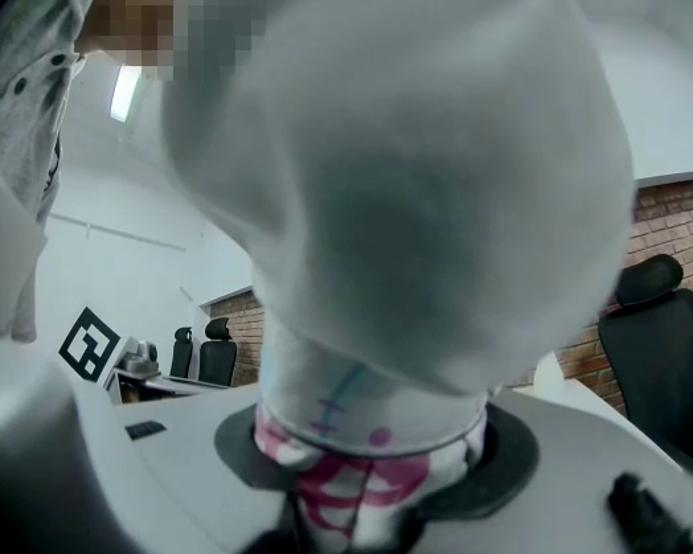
If you measured from the camera, would pixel [206, 246] or pixel [206, 364] be closer? Tell me briefly.
Pretty sure it's pixel [206, 364].
ok so pixel [242, 320] and pixel [192, 212], which one is further away from the camera in this shot
Tell me briefly.
pixel [192, 212]
From this vantage point, how far off is pixel [247, 308] (m)? Tell me briefly.
1.7 m from the camera.
Check: pixel [261, 311] nearer than 0.7 m to camera?
No.
Please report the distance between the lens and pixel [245, 300]. Report lengths in m. Tell me briefly.
Roughly 1.7 m.
